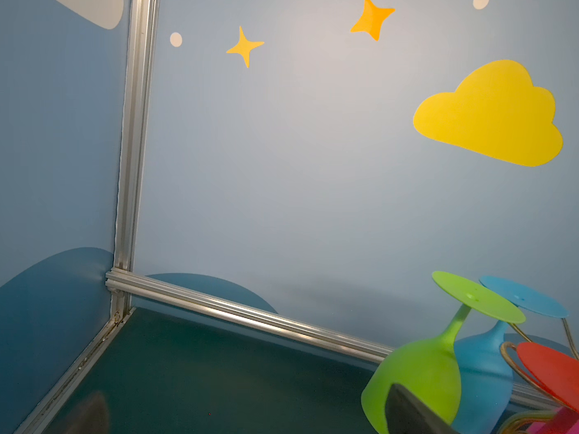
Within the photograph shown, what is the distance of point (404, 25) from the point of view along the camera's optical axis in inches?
19.37

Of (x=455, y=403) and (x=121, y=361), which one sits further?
(x=121, y=361)

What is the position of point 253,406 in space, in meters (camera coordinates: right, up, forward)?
(-0.063, -0.304, 0.447)

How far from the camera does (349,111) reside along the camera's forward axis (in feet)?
1.71

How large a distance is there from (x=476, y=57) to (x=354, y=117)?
19.0 centimetres

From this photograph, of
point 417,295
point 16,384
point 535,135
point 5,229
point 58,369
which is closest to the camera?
point 5,229

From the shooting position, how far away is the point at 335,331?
610mm

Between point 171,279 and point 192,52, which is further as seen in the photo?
point 171,279

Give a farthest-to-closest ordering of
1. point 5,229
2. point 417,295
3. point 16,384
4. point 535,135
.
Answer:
point 417,295
point 535,135
point 16,384
point 5,229

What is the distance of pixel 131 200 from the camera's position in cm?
52.5

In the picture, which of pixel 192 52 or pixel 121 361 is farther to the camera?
pixel 192 52

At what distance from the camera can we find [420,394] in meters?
0.28

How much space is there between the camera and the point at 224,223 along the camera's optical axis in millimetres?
566

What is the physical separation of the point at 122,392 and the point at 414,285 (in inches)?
23.00

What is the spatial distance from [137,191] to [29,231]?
0.22 m

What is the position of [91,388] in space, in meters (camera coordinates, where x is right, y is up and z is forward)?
(-0.307, -0.248, 0.365)

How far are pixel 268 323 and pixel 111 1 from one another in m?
0.58

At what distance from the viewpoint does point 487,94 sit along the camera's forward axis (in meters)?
0.53

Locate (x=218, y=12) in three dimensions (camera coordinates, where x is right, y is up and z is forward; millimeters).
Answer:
(-120, 311, 469)

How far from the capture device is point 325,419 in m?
0.48

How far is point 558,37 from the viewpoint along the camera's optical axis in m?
0.51

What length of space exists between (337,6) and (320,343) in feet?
1.86

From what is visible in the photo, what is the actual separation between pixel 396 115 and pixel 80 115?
0.51m
